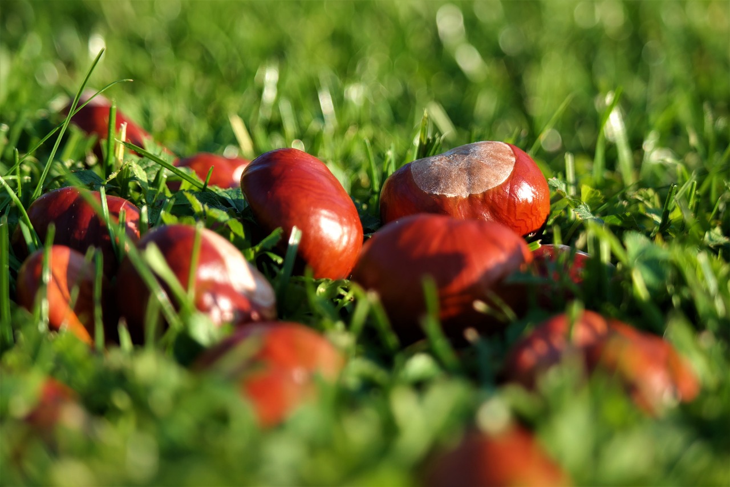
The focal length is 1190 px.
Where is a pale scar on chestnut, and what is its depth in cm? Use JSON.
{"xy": [465, 169], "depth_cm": 22.7}
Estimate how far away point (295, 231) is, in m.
0.207
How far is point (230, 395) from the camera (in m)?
0.163
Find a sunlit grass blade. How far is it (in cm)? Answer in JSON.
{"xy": [64, 127], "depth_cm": 22.6}
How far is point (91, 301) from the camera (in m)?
0.196
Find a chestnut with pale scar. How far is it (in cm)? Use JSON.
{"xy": [471, 186], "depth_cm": 22.5}
